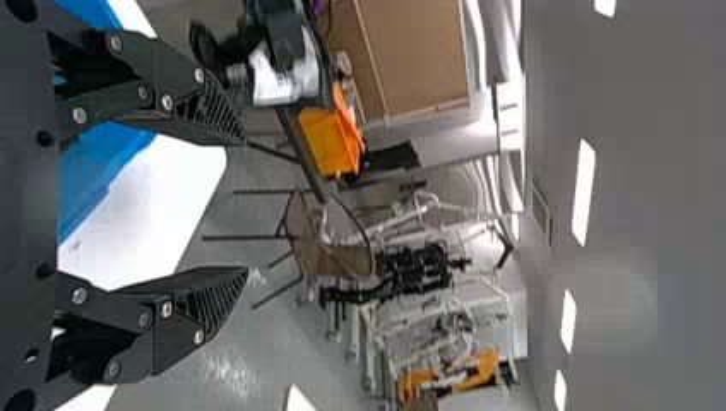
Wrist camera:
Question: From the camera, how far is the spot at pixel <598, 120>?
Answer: The estimated depth of the spot at pixel <598, 120> from the camera is 316.4 cm.

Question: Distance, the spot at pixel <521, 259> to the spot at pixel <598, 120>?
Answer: Measured point to point, the spot at pixel <521, 259> and the spot at pixel <598, 120> are 374.0 cm apart.

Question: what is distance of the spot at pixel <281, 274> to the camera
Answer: From where the picture was taken, the spot at pixel <281, 274> is about 273.6 cm away.

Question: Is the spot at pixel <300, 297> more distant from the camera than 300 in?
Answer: Nope.

